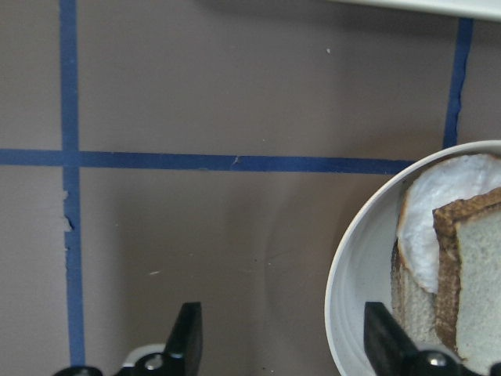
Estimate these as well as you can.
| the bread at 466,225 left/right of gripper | right |
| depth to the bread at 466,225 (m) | 0.189 |
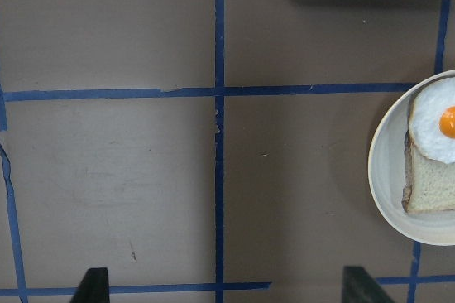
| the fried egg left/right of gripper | right |
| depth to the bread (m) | 0.430 |
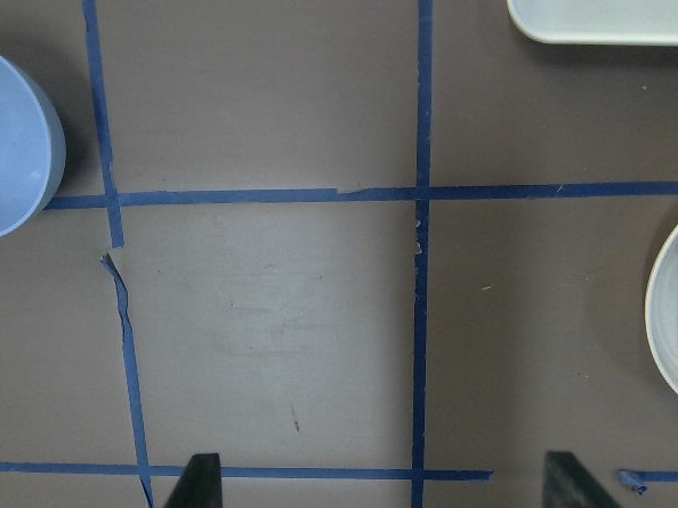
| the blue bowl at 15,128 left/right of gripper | left |
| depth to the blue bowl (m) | 0.396 |
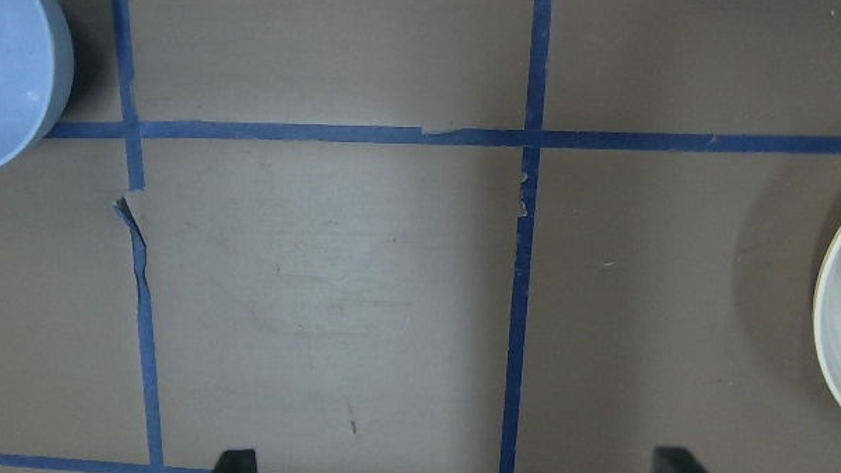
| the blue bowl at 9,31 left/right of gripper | left |
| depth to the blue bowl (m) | 0.375 |
